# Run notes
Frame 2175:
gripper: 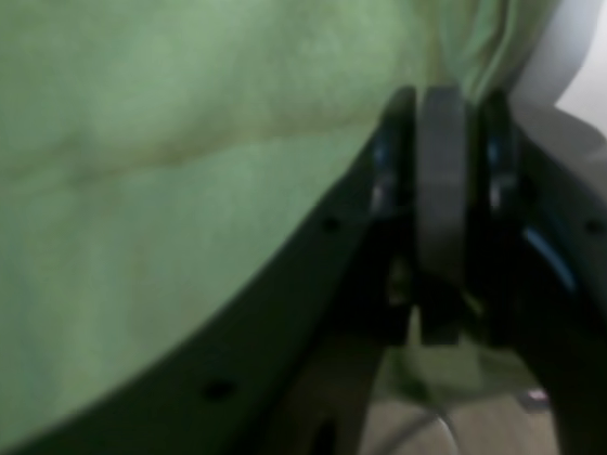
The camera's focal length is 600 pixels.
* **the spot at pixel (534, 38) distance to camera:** 97 mm
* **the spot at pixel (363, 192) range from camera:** 89 mm
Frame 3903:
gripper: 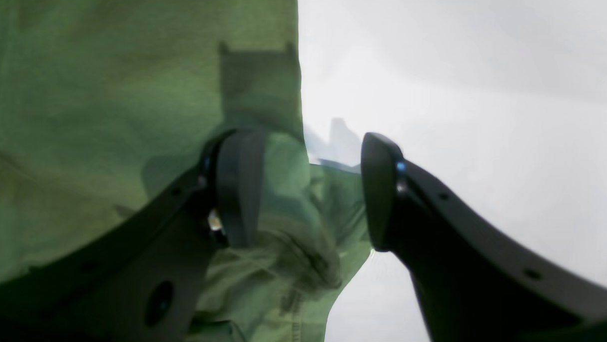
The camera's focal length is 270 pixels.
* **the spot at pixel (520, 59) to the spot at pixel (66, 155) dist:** 240 mm
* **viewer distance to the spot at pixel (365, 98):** 155 mm
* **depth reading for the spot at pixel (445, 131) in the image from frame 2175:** 89 mm
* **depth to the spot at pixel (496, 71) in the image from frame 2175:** 101 mm
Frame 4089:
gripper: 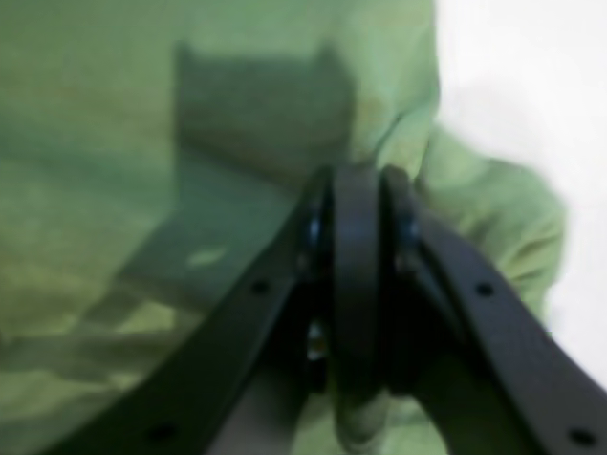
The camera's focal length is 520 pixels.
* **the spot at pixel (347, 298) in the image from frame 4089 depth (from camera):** 88 mm
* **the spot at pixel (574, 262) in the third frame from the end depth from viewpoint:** 69 mm
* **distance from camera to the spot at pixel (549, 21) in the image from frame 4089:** 141 mm
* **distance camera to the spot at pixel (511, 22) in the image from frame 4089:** 140 mm
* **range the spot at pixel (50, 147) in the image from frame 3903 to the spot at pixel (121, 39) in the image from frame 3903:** 57 mm
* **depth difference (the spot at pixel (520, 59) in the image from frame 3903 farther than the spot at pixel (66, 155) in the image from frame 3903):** 35 mm
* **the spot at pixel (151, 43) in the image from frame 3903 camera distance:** 113 mm
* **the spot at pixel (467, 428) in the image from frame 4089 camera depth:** 74 mm
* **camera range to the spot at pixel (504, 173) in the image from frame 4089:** 151 mm
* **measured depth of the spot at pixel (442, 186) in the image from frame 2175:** 85 mm
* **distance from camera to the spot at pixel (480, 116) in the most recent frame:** 148 mm
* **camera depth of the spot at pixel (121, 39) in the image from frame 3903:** 111 mm
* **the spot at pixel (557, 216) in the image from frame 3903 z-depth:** 221 mm
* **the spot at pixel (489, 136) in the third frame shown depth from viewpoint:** 150 mm
